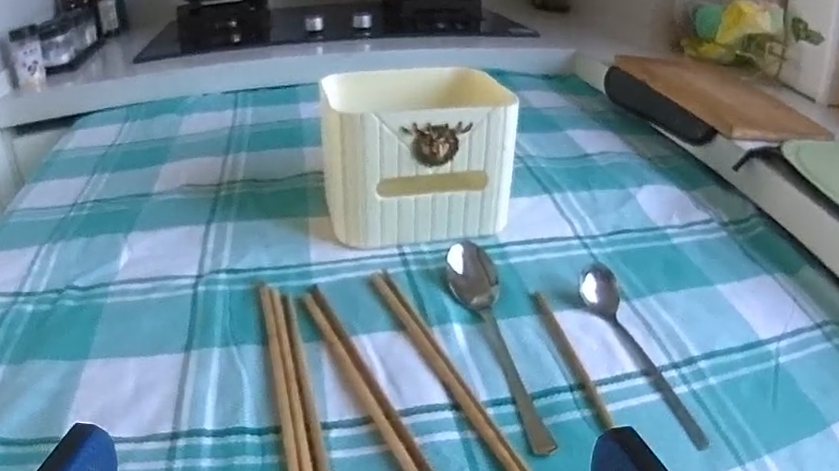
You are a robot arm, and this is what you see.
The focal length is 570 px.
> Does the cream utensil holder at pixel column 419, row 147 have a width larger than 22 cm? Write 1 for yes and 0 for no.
0
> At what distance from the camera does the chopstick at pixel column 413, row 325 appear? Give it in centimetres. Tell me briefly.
It's roughly 40.7 cm from the lens.
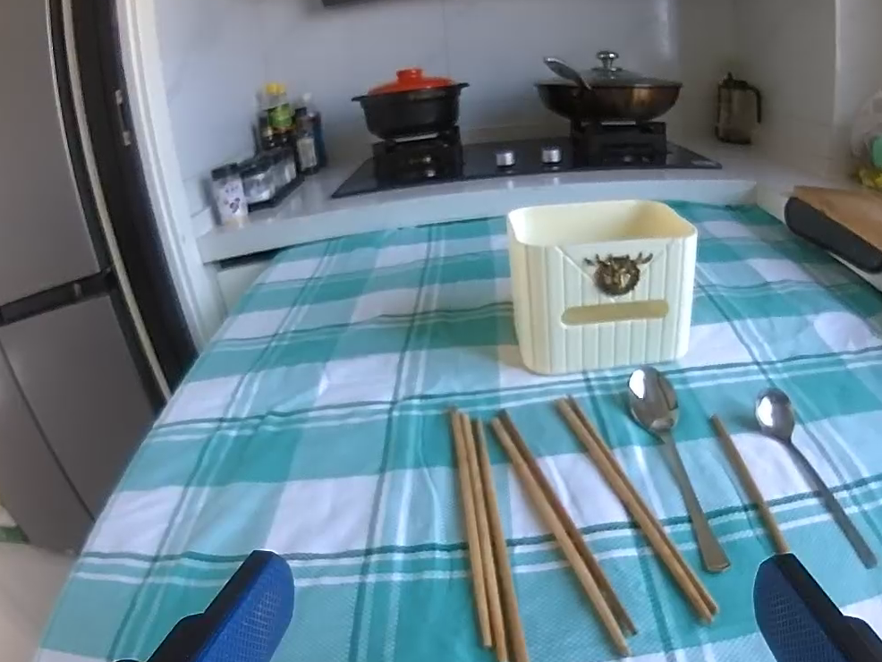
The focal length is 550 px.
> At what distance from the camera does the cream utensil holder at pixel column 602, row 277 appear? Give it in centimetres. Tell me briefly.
It's roughly 45.4 cm from the lens.
